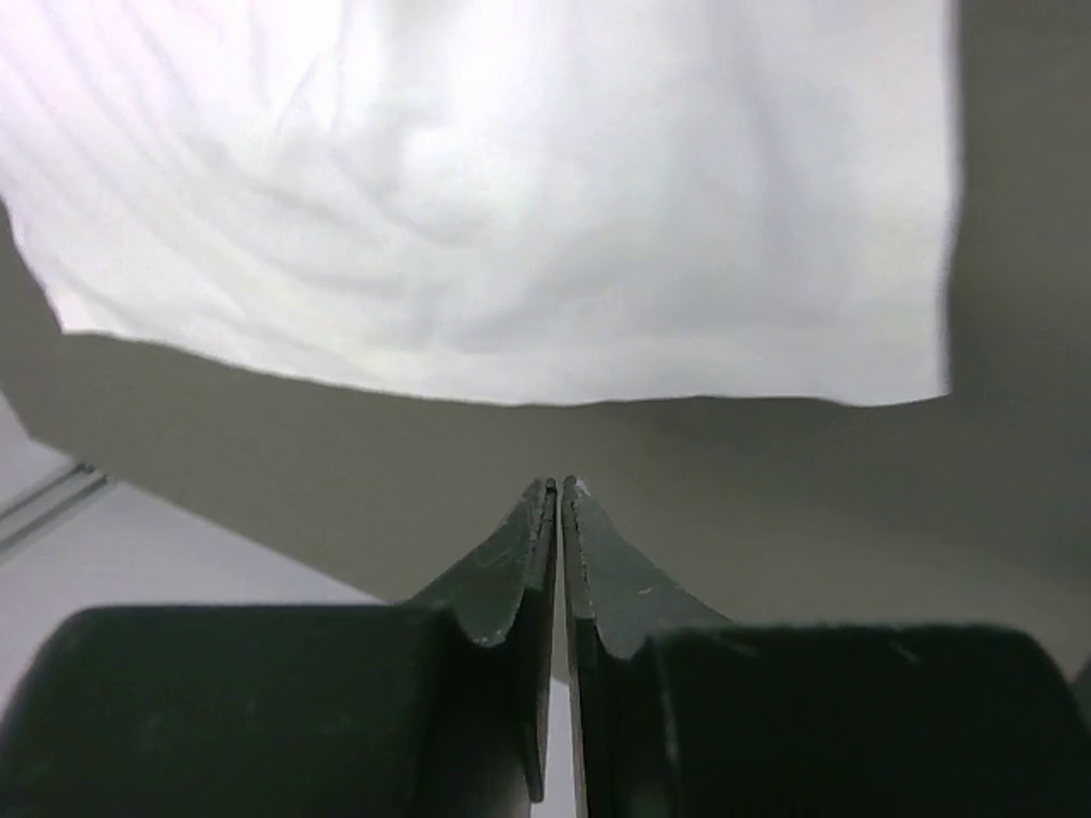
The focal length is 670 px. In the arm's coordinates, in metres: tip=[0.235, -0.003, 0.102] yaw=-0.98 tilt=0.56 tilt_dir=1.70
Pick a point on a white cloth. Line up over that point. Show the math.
White cloth: at (461, 200)
Going straight down, the gripper lands at: (697, 327)
Offset right in the picture ~ -0.084 m
Offset up in the picture ~ 0.029 m
Picture right, in the arm's axes = (cos(yaw), sin(yaw)) = (cos(-0.98), sin(-0.98)) = (0.557, -0.830)
Picture up, in the arm's axes = (-sin(yaw), cos(yaw)) = (0.830, 0.557)
Move = offset right * picture right + offset up * picture up = -0.084 * (0.557, -0.830) + 0.029 * (0.830, 0.557) = (-0.023, 0.086) m
Goal = tip + move = (0.235, -0.003) + (-0.023, 0.086) = (0.212, 0.083) m
Length of the move = sqrt((-0.023)**2 + 0.086**2) = 0.089 m
Already lined up (within 0.02 m)? 0.089 >= 0.02, so no
